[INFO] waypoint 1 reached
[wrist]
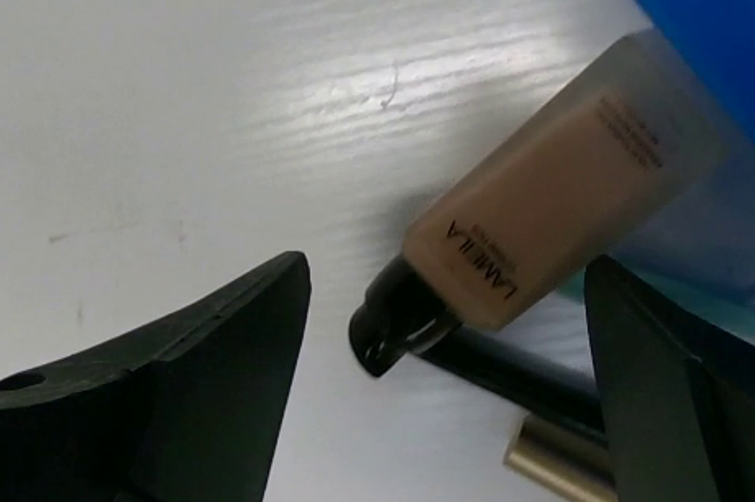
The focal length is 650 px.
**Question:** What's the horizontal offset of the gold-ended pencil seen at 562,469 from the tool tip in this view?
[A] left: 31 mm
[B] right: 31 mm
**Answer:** B

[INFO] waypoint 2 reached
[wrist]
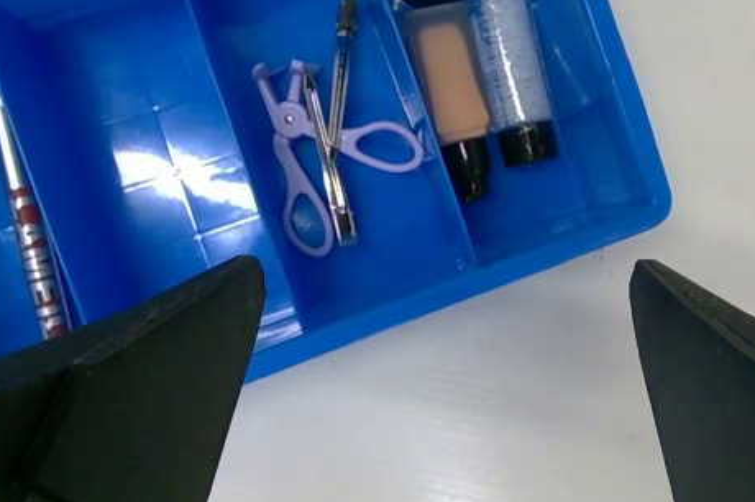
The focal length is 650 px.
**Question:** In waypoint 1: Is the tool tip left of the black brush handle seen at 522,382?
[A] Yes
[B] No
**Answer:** A

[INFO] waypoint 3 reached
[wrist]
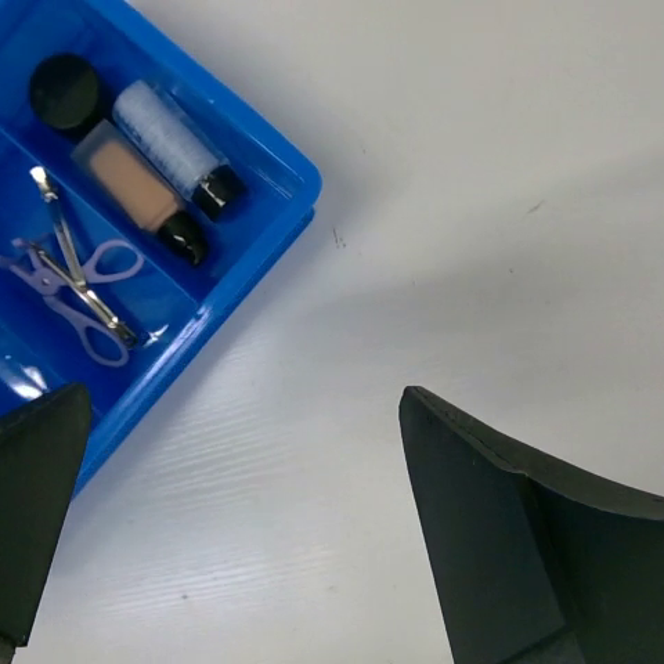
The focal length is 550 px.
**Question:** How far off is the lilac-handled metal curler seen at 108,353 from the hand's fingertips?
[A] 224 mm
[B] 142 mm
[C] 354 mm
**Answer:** A

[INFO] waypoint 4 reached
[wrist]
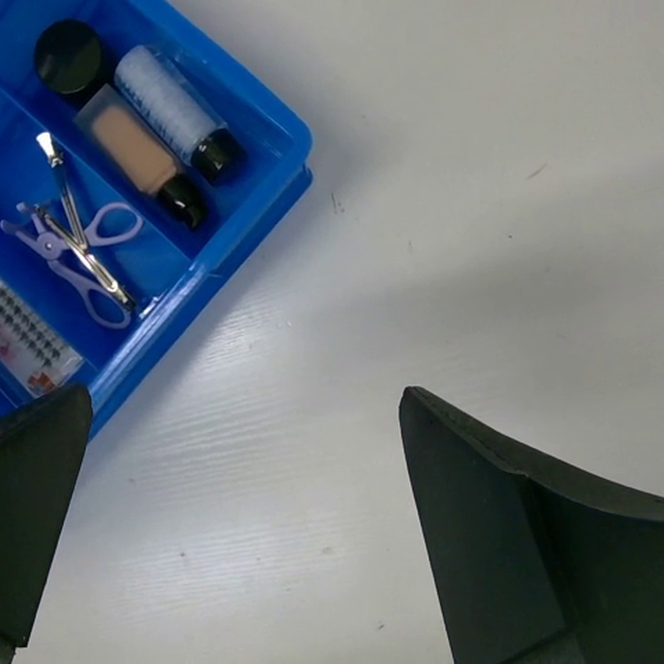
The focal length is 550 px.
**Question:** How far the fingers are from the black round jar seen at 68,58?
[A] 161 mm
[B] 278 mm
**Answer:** B

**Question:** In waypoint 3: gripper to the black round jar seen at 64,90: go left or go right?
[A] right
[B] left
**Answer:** B

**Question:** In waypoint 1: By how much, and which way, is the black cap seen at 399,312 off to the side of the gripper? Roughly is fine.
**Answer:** left: 11 mm

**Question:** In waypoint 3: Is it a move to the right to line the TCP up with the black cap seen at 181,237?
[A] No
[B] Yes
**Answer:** A

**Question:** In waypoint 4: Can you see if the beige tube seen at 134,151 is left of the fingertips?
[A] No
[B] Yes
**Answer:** B

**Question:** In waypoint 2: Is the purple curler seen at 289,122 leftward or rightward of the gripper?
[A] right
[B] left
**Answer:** B

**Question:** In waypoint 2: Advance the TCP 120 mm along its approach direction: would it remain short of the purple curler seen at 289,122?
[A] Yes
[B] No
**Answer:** A

